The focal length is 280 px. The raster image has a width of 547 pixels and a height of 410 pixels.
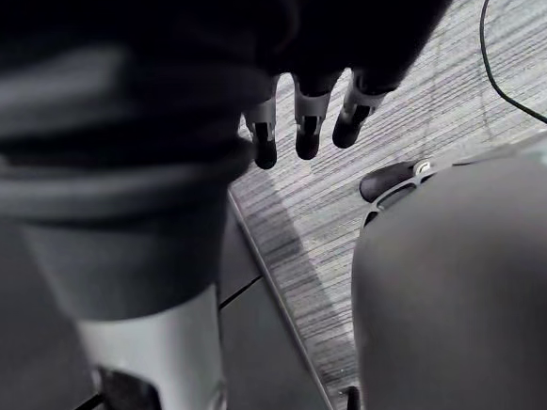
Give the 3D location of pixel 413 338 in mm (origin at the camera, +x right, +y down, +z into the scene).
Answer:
(56, 53, 112)

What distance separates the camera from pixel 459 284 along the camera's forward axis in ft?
0.37

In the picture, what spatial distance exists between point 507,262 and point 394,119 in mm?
523

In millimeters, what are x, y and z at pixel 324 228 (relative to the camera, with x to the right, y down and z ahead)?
(109, 50, 612)

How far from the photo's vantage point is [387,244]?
159mm

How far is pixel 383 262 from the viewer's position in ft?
0.49

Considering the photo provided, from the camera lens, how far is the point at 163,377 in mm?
63

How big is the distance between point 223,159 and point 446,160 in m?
0.59

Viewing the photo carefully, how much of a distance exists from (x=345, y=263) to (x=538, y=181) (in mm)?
489

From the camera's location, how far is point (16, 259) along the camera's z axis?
0.397 ft

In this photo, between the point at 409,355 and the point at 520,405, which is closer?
the point at 520,405

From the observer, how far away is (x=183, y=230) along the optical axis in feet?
0.20

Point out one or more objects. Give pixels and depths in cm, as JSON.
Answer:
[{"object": "grey floor", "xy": [428, 82], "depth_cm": 55.0}]

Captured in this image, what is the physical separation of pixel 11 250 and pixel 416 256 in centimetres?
18.5

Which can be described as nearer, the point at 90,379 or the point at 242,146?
the point at 242,146

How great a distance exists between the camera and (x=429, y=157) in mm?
552

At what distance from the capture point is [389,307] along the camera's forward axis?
5.12 inches

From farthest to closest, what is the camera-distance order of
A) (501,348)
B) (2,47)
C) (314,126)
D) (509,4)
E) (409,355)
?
(509,4) → (314,126) → (409,355) → (501,348) → (2,47)
